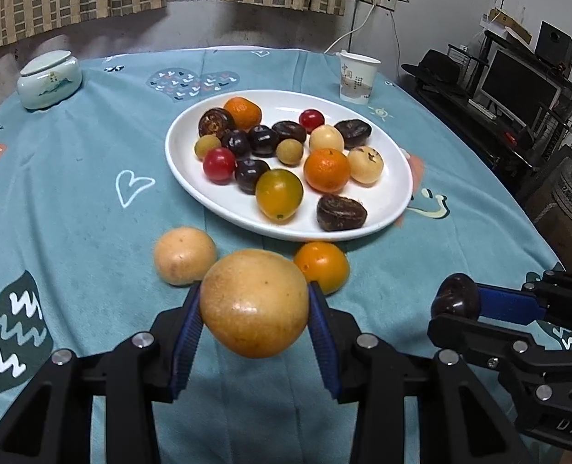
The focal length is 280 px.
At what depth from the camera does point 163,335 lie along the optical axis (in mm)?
82

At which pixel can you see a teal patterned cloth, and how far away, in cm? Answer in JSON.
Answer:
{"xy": [71, 208], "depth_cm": 20.7}

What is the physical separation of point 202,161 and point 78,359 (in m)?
0.234

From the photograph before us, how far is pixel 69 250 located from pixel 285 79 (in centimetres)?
45.4

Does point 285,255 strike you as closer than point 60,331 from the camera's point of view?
No

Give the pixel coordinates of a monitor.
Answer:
(515, 85)

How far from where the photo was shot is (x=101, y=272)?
0.179 meters

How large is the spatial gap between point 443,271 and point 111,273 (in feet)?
0.929

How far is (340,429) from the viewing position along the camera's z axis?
14.2cm

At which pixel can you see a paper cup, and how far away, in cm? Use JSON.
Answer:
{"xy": [358, 76], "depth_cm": 40.8}

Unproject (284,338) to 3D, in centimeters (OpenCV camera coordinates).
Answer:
(0.0, 4.0, 10.0)

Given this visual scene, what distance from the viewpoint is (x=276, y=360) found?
6.61 inches

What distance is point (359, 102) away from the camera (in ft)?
1.450

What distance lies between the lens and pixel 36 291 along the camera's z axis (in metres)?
0.150

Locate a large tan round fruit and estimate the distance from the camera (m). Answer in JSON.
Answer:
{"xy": [254, 302], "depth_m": 0.097}

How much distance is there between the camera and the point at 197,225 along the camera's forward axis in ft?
0.735

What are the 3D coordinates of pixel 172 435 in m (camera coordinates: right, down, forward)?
(-0.060, 0.120, 0.121)

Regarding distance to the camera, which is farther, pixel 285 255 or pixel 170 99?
pixel 170 99

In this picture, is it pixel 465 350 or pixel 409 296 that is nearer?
pixel 465 350

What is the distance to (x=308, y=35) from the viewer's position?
0.978m

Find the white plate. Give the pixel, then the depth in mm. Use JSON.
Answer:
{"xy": [392, 218], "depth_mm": 220}

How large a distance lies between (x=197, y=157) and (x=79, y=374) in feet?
0.801

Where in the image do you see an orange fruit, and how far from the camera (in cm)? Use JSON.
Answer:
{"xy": [322, 268], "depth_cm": 18.7}
